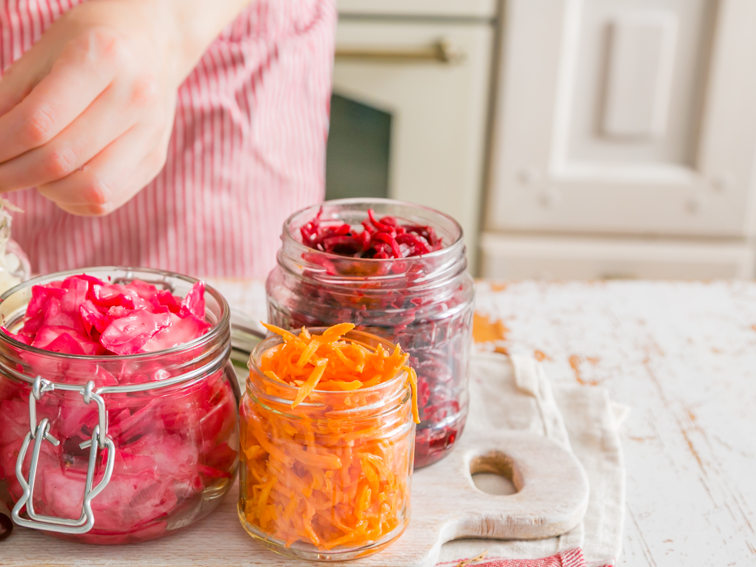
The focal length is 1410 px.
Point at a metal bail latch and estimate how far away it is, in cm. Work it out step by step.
Position in the image: (90, 467)
Edges: (53, 532), (71, 385)
Apparent size = sqrt((71 - 53)^2 + (532 - 385)^2) = 148 px
Real size: about 6.1 cm
Distance from the camera = focal length * real size / apparent size = 1410 * 6.1 / 148 = 58.1 cm
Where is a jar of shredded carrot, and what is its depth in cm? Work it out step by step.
Position in the image: (327, 442)
Edges: (321, 560), (333, 326)
Apparent size = sqrt((333 - 321)^2 + (560 - 326)^2) = 234 px
Real size: about 9.8 cm
Distance from the camera = focal length * real size / apparent size = 1410 * 9.8 / 234 = 59.1 cm
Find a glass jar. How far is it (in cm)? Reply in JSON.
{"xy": [109, 425], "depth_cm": 58.4}
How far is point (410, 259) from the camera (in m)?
0.632
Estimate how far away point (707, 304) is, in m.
0.870
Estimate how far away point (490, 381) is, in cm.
77.0
